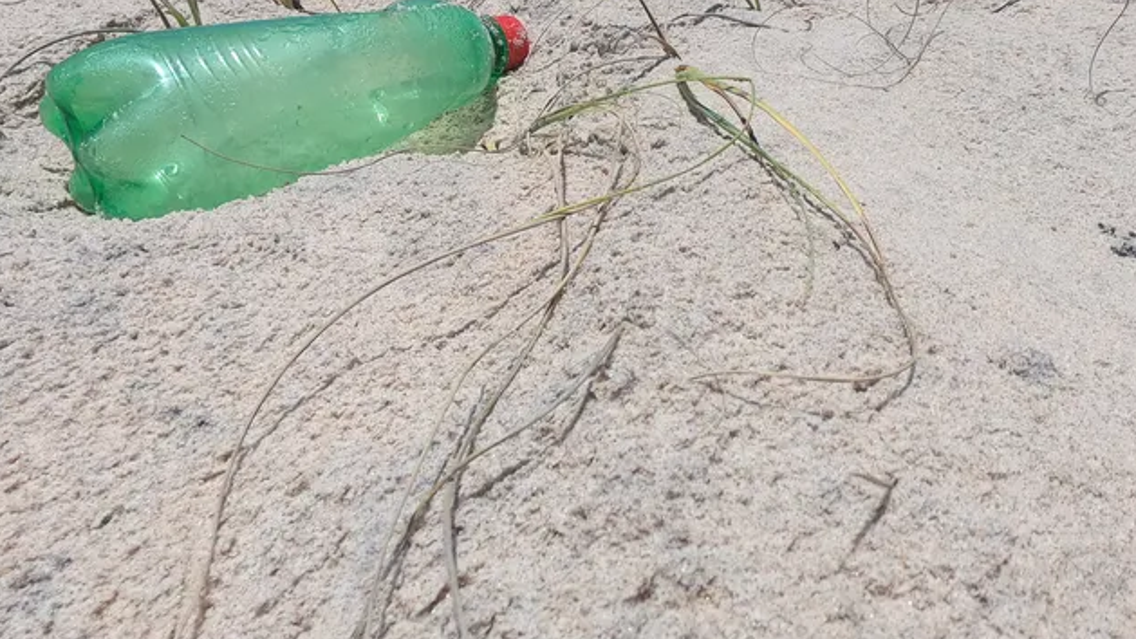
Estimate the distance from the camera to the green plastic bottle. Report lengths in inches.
Approximately 26 in.
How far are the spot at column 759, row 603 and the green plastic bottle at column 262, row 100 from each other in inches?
approx 16 in
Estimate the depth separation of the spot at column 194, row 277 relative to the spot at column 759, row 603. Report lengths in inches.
by 3 in
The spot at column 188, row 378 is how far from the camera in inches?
The spot at column 188, row 378 sits about 20 in away.
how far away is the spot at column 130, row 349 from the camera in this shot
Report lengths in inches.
The depth is 20 in.
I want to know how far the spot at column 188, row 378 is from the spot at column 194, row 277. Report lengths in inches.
Straight line: 2 in.
